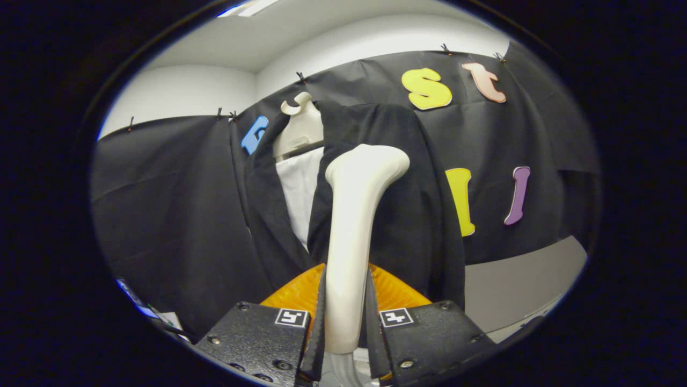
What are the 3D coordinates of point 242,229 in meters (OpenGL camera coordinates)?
(-0.631, -0.227, -0.877)

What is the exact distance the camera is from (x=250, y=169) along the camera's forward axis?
32.0 centimetres

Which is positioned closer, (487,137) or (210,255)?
(487,137)

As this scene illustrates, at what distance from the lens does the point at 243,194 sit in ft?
2.903

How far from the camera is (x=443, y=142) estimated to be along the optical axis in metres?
0.541

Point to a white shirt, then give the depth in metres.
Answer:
(301, 188), 0.283 metres

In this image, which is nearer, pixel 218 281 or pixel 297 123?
pixel 297 123

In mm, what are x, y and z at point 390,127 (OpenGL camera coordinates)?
(64, 119, -235)

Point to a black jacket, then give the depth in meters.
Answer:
(408, 204), 0.221 meters

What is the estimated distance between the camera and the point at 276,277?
0.322 m

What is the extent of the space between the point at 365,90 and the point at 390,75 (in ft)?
0.481

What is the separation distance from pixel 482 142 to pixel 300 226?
2.256 ft

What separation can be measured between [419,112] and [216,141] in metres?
1.113

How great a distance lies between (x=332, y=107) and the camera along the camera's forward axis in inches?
10.28

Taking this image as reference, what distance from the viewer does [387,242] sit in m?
0.225

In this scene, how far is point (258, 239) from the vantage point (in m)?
0.324

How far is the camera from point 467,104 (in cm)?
46.2

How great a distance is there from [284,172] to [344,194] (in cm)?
19.5

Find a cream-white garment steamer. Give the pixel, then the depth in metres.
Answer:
(352, 231), 0.124 metres

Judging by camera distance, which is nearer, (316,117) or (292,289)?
(292,289)

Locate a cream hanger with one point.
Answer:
(301,126)
